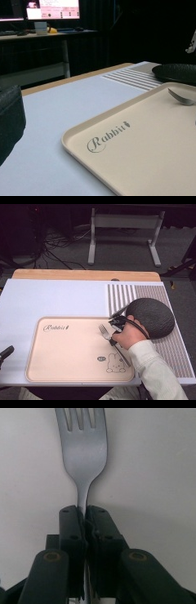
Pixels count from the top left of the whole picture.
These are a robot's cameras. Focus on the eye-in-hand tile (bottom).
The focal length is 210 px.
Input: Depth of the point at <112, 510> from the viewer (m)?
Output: 0.114 metres
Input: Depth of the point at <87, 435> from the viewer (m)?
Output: 0.090 metres
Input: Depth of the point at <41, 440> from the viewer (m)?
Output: 0.114 metres
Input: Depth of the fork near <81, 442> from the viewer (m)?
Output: 0.091 metres
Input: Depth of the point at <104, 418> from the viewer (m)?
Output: 0.098 metres
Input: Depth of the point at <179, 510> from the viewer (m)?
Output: 0.111 metres
